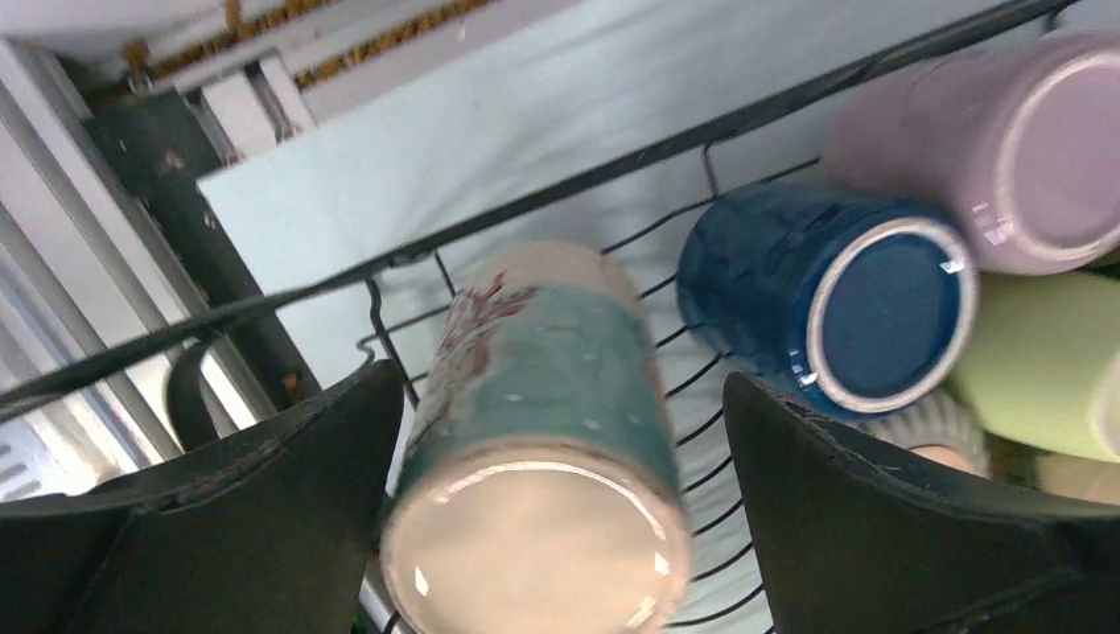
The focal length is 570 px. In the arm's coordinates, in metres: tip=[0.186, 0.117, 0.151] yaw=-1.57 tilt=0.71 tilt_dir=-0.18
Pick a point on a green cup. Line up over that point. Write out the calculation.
Green cup: at (1036, 373)
Spot straight below the gripper: (557, 386)
Gap right in the picture ~ 0.195 m
Gap up in the picture ~ -0.017 m (measured parallel to the ground, though from here the point appears above the landing spot)
Picture right, in the arm's axes = (cos(yaw), sin(yaw)) = (cos(-1.57), sin(-1.57)) = (0.001, -1.000)
Picture up, in the arm's axes = (-sin(yaw), cos(yaw)) = (1.000, 0.001)
Move = gap right * picture right + gap up * picture up = 0.195 * (0.001, -1.000) + (-0.017) * (1.000, 0.001) = (-0.017, -0.195) m
New position = tip + move = (0.186, 0.117) + (-0.017, -0.195) = (0.169, -0.078) m
Distance to move = sqrt((-0.017)**2 + (-0.195)**2) = 0.196 m
Already lined up (within 0.02 m)? 0.196 >= 0.02, so no
